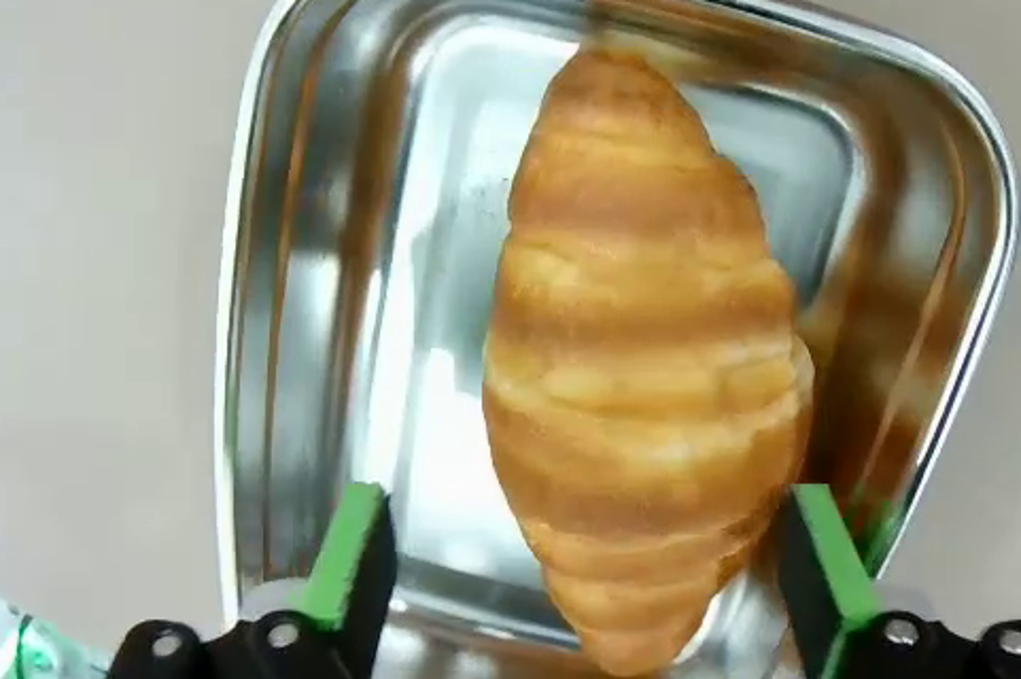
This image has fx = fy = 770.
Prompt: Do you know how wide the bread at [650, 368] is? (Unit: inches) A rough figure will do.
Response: The estimated width of the bread at [650, 368] is 2 in.

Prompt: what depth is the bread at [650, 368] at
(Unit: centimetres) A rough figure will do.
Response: The camera sees the bread at [650, 368] at a depth of 12 cm.

